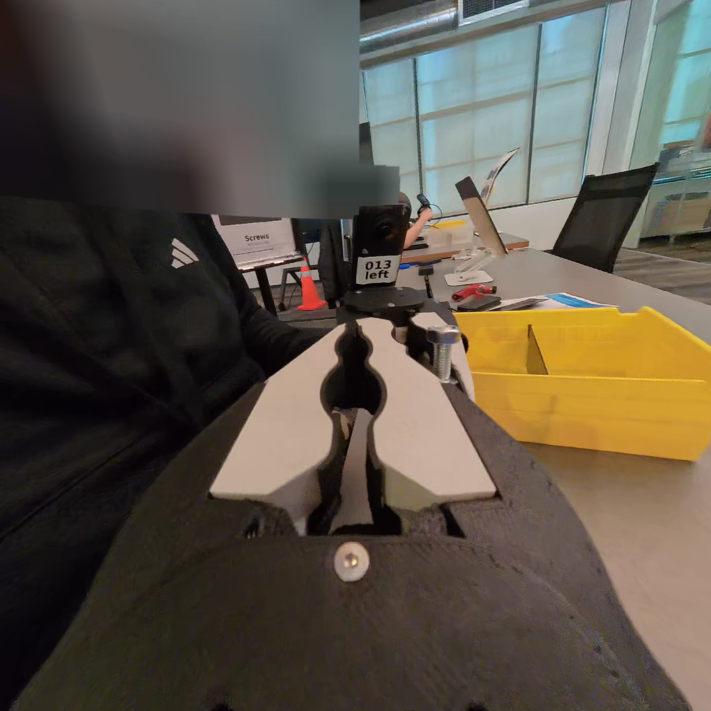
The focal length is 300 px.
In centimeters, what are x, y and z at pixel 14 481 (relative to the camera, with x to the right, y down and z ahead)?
(-18.5, 6.8, 16.2)

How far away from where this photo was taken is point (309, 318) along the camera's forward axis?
140.69 inches

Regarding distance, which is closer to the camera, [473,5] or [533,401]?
[533,401]

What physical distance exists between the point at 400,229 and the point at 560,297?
0.820 meters

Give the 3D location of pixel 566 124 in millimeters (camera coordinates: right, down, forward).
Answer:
(2887, -3156, 4084)

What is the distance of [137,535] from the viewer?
0.056 metres

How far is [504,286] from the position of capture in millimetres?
1057

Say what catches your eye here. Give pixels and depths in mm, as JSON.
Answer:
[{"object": "bolt", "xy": [442, 354], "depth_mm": 158}, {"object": "yellow divided bin", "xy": [577, 415], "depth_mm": 319}]

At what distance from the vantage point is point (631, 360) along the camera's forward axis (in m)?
0.437

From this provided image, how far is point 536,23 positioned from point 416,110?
1584mm

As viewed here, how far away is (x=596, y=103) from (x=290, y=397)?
5.949m

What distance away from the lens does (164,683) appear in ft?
0.124

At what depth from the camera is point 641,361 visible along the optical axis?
413 mm

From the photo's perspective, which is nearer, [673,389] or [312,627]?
[312,627]

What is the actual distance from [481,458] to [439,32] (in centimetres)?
499.7

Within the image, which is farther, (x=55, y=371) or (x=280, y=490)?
(x=55, y=371)

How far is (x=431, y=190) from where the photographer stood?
4.641m

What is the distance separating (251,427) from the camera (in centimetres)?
7.9
